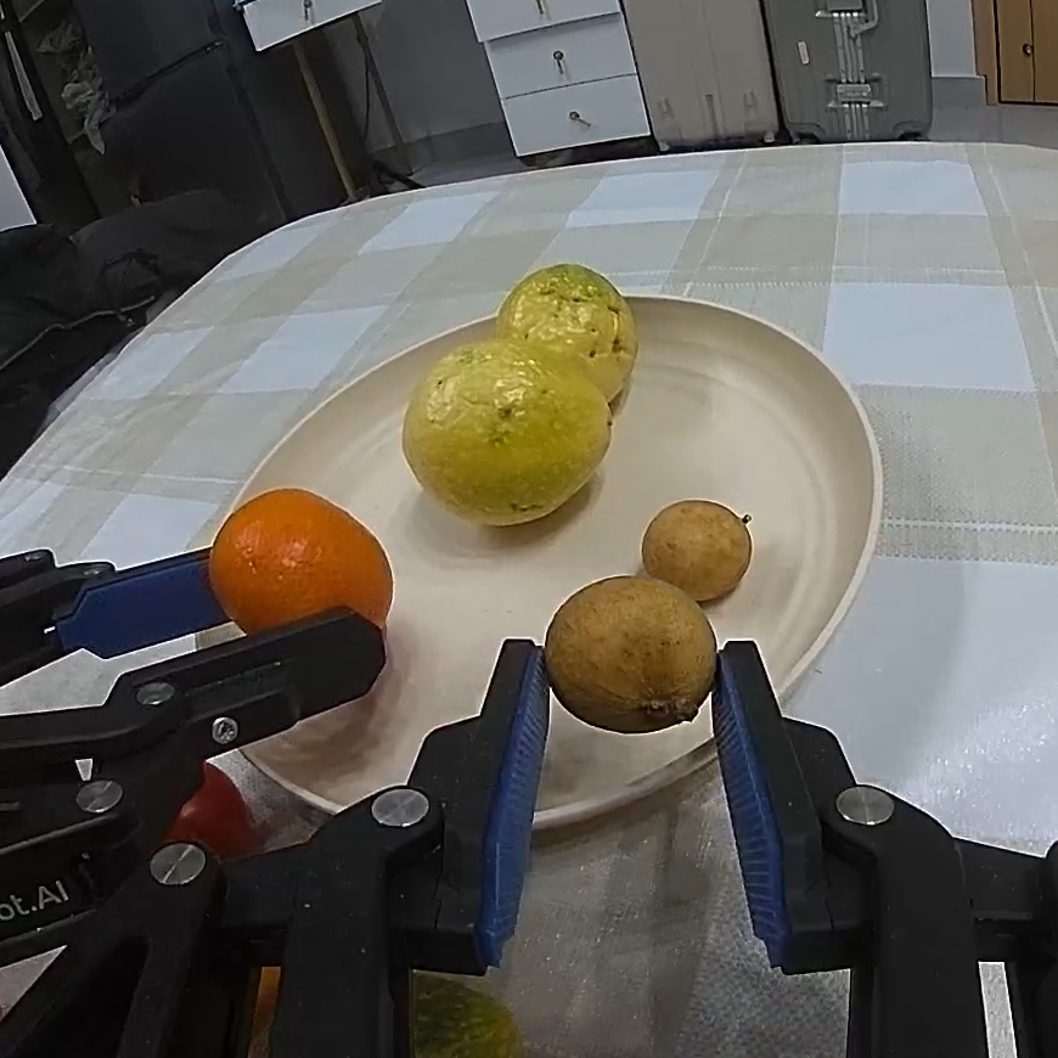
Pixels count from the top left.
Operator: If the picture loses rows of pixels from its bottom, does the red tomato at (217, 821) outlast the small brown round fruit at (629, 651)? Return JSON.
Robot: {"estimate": "no"}
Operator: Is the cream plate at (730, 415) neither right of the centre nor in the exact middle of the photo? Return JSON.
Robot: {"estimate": "no"}
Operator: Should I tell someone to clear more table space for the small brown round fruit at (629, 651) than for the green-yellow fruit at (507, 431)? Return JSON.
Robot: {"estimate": "no"}
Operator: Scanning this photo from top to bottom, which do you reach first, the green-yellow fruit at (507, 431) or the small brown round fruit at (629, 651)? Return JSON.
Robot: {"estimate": "the green-yellow fruit"}
